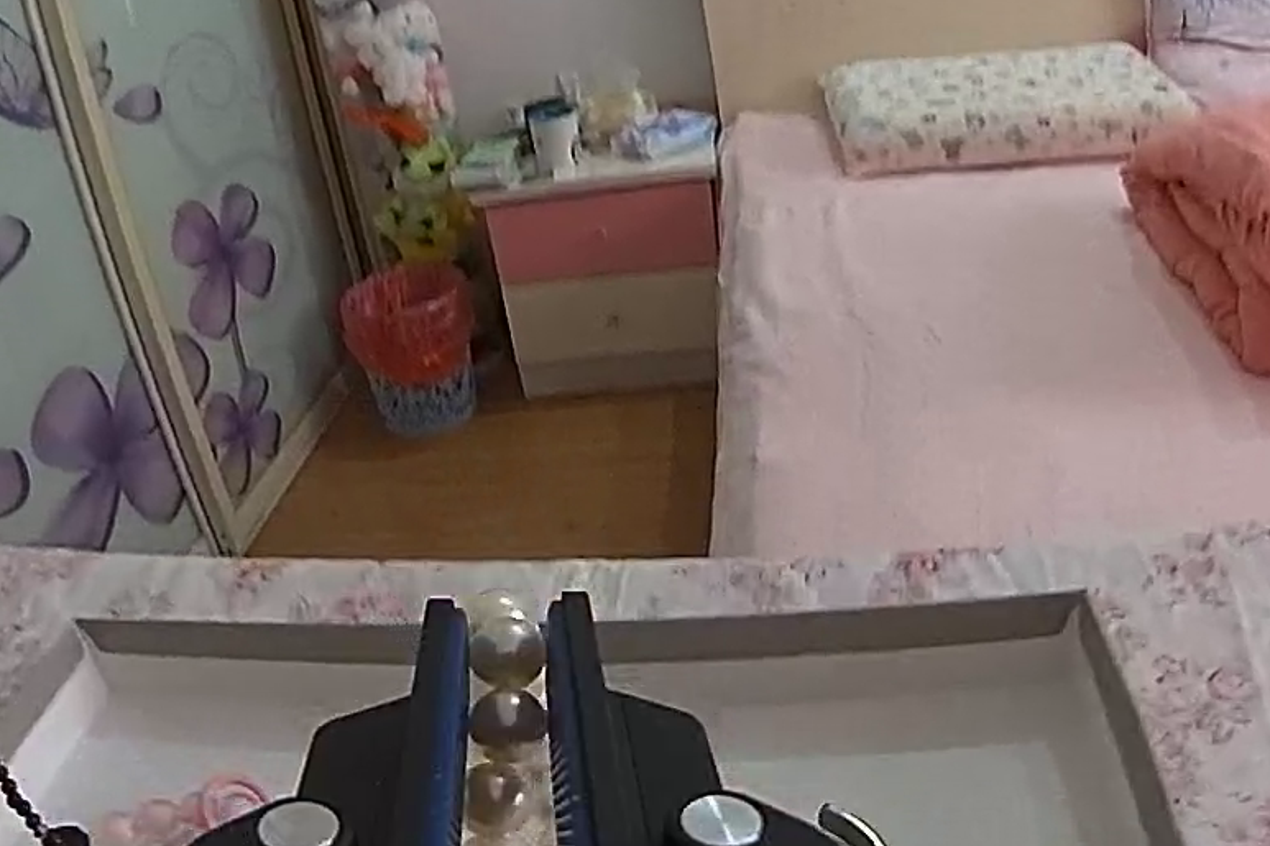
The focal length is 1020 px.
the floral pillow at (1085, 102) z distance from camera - 57 in
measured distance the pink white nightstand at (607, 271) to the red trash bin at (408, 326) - 16 in
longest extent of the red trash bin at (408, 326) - 14 in
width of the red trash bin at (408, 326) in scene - 9 in
